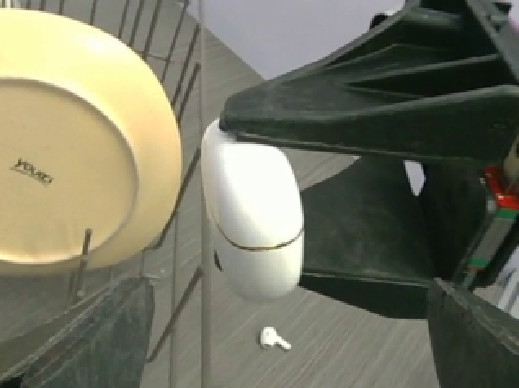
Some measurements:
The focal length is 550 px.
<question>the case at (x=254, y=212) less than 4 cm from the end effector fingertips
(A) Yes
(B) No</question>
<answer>(A)</answer>
